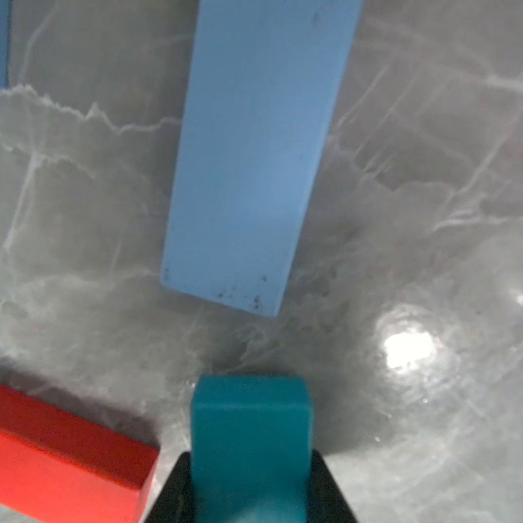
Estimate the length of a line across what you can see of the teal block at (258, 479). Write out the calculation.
Actual size: about 2.8 cm
Endpoints: (192, 479), (308, 479)
Size in pixels = 308 - 192 = 116 px
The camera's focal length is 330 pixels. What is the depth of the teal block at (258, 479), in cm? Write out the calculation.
Depth = focal length * actual size / size in pixels = 330 * 2.8 / 116 = 8.0 cm
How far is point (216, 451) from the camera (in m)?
0.080
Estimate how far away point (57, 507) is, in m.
0.102
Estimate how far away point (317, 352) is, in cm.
9.2
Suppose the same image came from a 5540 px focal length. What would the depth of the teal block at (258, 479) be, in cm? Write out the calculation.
Depth = focal length * actual size / size in pixels = 5540 * 2.8 / 116 = 133.7 cm
